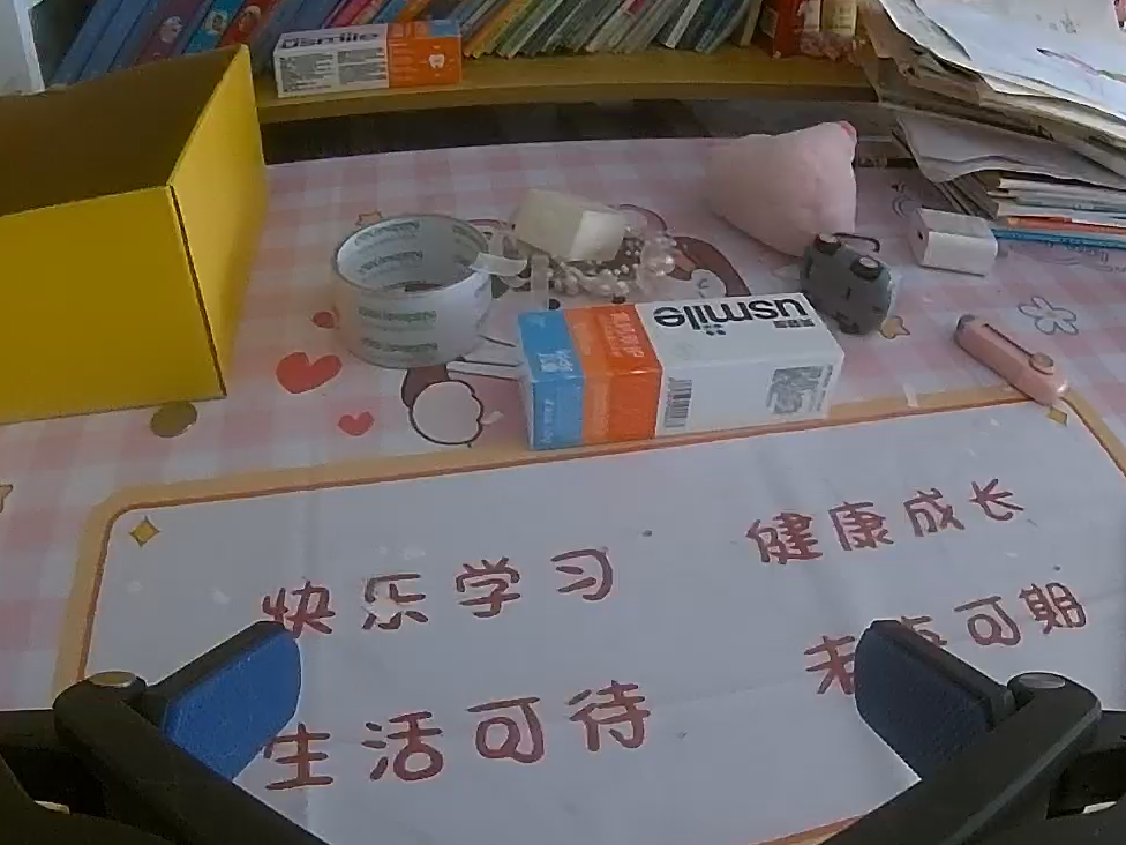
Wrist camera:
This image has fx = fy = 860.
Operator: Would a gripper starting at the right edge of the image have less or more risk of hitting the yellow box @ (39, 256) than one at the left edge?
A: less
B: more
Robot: A
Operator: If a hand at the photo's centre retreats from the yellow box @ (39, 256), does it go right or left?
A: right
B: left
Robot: A
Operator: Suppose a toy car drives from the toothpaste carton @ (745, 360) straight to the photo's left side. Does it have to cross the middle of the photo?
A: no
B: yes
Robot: B
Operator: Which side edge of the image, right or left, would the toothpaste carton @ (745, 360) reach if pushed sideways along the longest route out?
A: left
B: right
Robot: A
